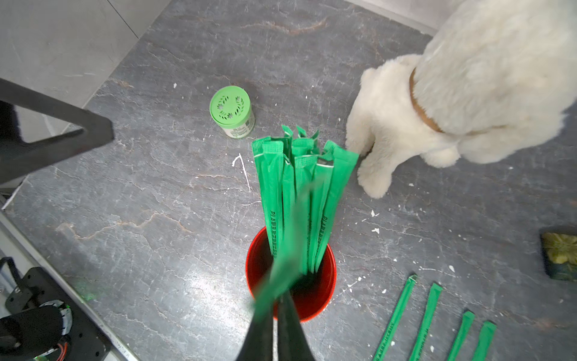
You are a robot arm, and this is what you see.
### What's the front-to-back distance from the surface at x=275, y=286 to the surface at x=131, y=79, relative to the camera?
approx. 33.4 centimetres

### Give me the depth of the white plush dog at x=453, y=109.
approx. 17.8 centimetres

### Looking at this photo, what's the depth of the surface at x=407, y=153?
approx. 25.1 centimetres

